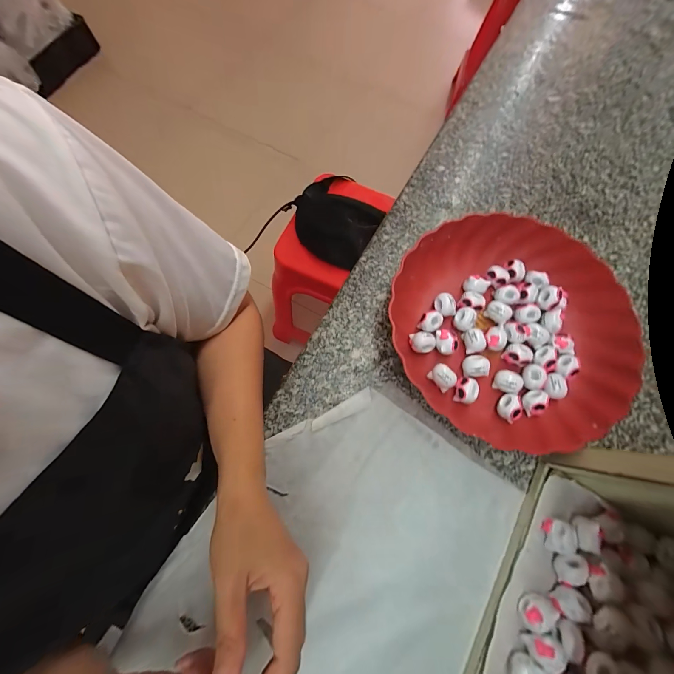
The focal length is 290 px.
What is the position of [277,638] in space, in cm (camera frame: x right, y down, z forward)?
(-3.4, 16.9, 16.3)

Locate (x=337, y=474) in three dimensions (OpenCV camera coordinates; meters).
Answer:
(0.001, 0.131, 0.278)

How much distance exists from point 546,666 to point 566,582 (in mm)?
58

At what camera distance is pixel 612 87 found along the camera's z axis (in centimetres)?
46.4

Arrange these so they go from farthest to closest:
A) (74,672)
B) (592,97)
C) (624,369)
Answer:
(592,97) → (624,369) → (74,672)

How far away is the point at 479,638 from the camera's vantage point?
0.778 ft

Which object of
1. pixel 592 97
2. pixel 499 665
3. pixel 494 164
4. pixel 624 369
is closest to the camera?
pixel 499 665

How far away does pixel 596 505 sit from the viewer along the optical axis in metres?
0.256

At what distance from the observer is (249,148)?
5.441ft

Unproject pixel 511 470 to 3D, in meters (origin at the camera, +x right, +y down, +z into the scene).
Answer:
(0.173, 0.132, 0.288)

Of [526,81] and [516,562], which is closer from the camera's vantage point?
[516,562]

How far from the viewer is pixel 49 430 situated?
5.91 inches

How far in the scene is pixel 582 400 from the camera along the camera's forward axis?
290 millimetres

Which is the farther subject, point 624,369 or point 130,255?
point 624,369

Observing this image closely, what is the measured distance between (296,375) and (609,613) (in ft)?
1.009

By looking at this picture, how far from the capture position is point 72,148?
0.123 meters

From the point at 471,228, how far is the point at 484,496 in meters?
0.275

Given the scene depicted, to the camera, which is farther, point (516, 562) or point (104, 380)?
point (516, 562)

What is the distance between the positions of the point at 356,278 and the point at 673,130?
554 mm

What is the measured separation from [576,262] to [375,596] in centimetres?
39.1

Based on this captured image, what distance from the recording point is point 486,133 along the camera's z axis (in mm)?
421

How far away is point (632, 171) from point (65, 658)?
80.0cm

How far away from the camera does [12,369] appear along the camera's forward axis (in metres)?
0.131
